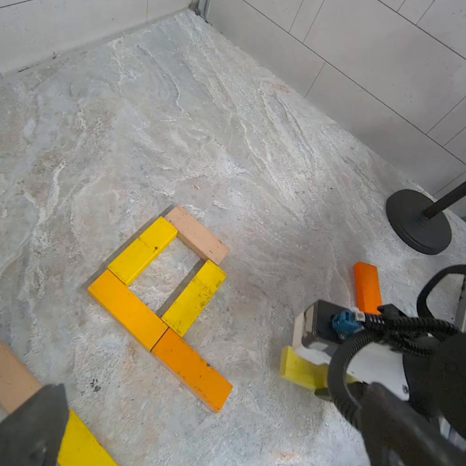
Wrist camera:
Operator: Going 100 mm along the direction the fingers point: short of the loose orange wooden block at (367, 286) still? True or false?
Robot: True
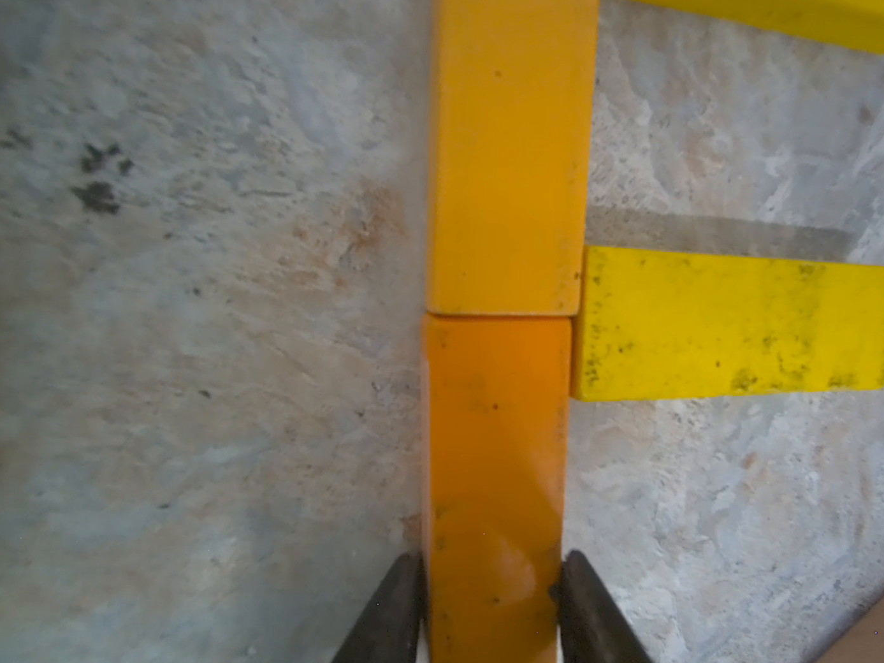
Operator: Going 9 mm along the direction the fingers point: short of the yellow wooden bar at (737, 331) still? True or false?
Robot: True
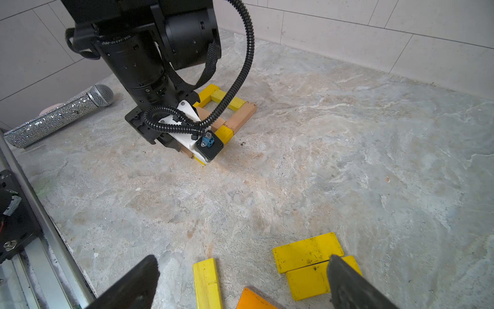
Operator: Going 200 mm along the direction the fingers point: short of the loose building blocks at (307, 251) still? True or false?
Robot: False
